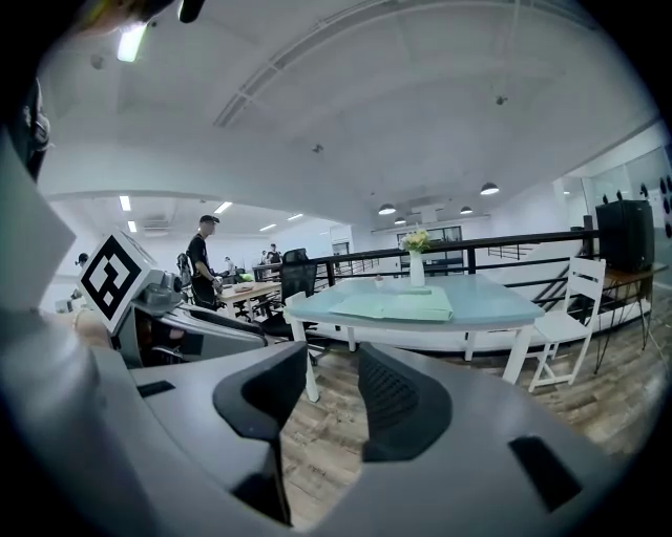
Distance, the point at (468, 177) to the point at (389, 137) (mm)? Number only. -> 3092
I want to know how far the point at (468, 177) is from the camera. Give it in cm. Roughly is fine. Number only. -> 370
